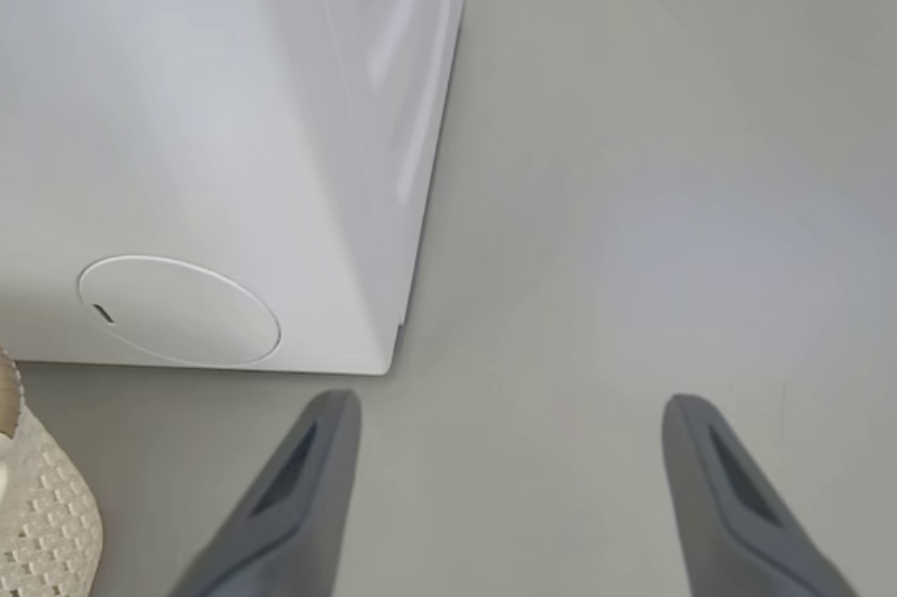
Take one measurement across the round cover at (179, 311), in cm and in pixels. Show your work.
Actual span ≈ 10.6 cm
Opposite edges: (82, 277), (276, 345)
Span in pixels = √((276 − 82)² + (345 − 277)²) = 206 px
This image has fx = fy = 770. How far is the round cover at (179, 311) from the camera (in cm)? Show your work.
Distance from the camera = focal length × actual span / span in pixels = 770 × 10.6 / 206 = 39.6 cm
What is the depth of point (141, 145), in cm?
31.3
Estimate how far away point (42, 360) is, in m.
0.50
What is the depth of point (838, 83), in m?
0.61
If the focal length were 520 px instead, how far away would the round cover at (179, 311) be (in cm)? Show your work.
Distance from the camera = focal length × actual span / span in pixels = 520 × 10.6 / 206 = 26.8 cm
